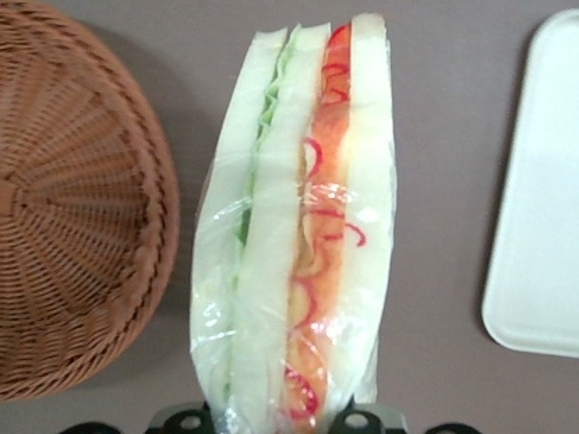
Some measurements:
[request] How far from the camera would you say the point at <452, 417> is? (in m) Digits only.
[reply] 0.453
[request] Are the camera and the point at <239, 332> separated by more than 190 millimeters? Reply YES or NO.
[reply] NO
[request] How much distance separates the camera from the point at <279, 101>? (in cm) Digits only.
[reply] 16.7
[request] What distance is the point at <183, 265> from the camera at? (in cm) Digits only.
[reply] 44.4
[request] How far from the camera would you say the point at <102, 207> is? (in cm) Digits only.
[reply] 42.2
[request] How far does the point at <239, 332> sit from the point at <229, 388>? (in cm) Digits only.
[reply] 1.3
